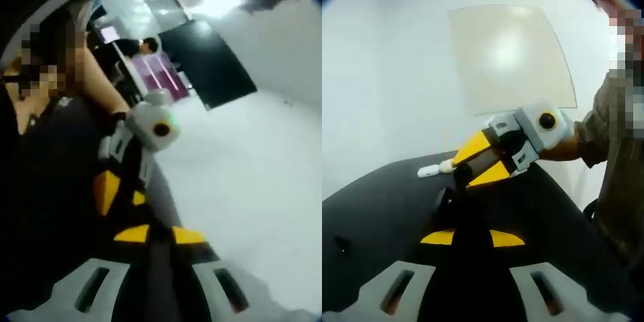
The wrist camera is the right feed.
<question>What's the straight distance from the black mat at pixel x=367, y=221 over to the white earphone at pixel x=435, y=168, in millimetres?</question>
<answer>216 millimetres</answer>
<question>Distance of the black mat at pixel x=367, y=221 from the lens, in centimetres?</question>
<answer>15.3 centimetres</answer>
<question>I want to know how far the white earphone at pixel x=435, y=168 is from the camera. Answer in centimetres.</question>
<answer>34.7 centimetres</answer>
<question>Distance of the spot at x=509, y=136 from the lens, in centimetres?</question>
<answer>19.8 centimetres</answer>
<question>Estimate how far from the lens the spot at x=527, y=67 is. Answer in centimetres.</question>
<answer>57.7 centimetres</answer>
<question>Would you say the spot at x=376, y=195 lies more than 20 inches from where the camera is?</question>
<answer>no</answer>
